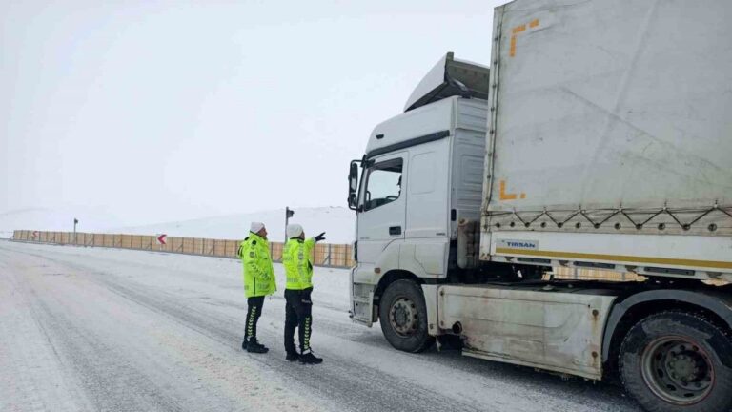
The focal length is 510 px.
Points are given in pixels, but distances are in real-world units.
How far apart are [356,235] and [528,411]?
406 centimetres

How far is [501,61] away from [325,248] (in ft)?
72.3

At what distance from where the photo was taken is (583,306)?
478 centimetres

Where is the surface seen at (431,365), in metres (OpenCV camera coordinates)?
(0.79, 1.94, 6.14)

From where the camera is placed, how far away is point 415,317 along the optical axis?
6.76m

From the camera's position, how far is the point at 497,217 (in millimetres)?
5734

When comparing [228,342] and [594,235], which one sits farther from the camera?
[228,342]

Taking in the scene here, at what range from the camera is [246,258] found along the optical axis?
6.93m

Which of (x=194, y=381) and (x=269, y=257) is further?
(x=269, y=257)

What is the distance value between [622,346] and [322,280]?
14.1 m

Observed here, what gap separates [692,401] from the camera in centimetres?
412

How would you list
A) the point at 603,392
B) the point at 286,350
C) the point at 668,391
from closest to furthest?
the point at 668,391 < the point at 603,392 < the point at 286,350

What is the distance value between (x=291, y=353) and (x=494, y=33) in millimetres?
4557

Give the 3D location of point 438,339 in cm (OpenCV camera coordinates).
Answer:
(94, 173, 651)

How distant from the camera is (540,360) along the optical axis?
511 cm

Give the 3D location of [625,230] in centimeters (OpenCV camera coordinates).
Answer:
(232, 22, 451)

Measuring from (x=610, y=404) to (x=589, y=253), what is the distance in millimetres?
1437

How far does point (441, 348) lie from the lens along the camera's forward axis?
7105mm

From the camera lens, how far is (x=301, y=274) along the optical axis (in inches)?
250

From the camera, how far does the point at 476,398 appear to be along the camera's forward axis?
4875mm

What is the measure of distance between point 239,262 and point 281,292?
43.4ft

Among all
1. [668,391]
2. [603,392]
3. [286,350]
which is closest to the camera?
[668,391]

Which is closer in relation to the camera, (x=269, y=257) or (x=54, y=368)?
(x=54, y=368)
